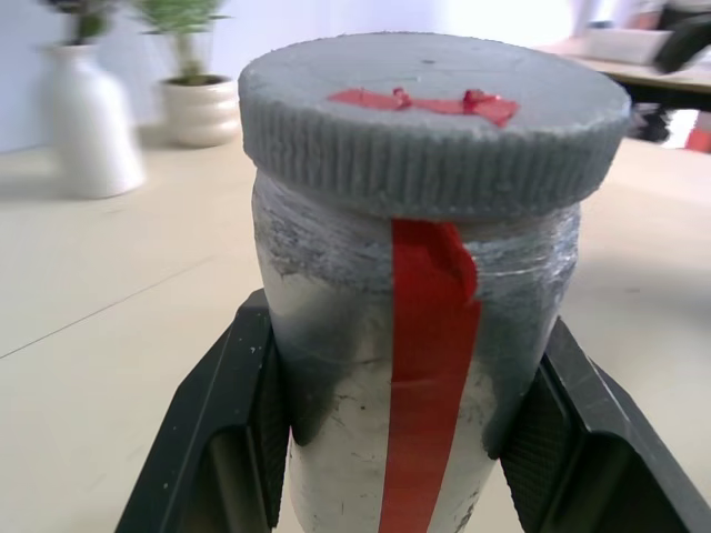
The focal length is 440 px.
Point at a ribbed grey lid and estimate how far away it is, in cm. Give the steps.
Position in the image: (418, 163)
Edges: (243, 125), (626, 125)
Size in the image = 626 − 243 = 383 px
True size ≈ 4.9 cm
Distance from the camera = focal length × true size / size in the image = 440 × 4.9 / 383 = 5.6 cm
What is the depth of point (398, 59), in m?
0.067
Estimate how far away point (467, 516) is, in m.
0.085
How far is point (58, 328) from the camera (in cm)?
25.6
